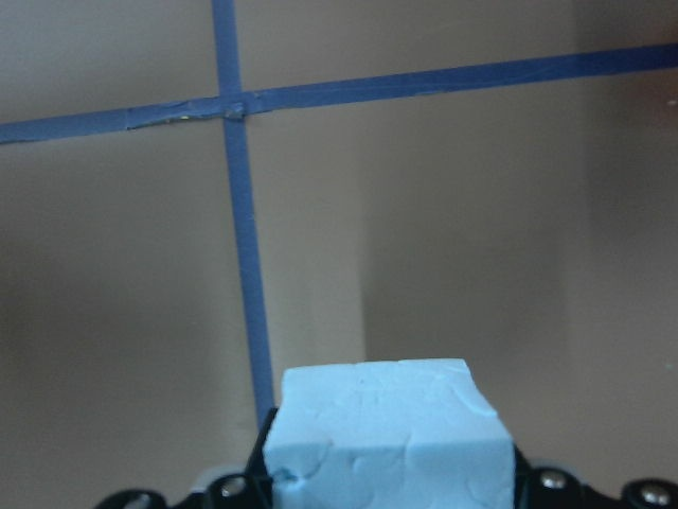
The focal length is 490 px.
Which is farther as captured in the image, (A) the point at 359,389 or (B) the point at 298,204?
(B) the point at 298,204

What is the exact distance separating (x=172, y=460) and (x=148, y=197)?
0.13 meters

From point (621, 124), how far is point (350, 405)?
16.7 centimetres

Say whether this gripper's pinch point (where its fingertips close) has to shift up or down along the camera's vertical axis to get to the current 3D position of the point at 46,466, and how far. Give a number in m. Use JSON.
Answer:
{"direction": "down", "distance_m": 0.047}

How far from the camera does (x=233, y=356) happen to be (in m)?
0.23

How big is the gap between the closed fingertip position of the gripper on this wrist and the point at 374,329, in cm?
6.9

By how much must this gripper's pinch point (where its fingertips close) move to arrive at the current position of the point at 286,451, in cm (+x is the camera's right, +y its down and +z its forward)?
(-2.5, -0.9, -3.9)

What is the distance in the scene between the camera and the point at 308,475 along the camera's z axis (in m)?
0.12

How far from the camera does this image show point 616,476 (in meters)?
0.22

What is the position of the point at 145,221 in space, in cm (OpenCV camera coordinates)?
(-9.1, -1.6, 22.8)

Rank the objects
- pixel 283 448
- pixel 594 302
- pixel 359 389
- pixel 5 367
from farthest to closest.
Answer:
pixel 5 367 > pixel 594 302 > pixel 359 389 > pixel 283 448

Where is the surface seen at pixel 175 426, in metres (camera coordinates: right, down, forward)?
(-0.080, 0.083, 0.236)

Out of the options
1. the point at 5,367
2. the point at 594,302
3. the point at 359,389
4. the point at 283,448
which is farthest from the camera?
the point at 5,367

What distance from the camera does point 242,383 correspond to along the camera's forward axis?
23.2cm

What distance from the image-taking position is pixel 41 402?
240mm

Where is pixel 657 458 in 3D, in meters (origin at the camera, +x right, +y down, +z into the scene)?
(0.142, 0.092, 0.220)

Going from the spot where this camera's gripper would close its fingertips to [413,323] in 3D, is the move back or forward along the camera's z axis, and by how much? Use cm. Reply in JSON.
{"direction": "forward", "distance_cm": 6.3}

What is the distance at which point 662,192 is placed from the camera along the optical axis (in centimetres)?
21.0

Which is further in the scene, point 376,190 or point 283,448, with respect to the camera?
point 376,190

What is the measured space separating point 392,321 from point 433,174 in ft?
0.22

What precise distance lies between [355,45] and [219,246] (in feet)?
0.35

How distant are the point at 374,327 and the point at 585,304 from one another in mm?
93

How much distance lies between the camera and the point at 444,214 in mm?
218

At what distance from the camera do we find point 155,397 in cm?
23.6

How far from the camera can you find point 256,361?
0.23 metres

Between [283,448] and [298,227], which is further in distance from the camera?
[298,227]

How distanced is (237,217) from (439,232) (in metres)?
0.09
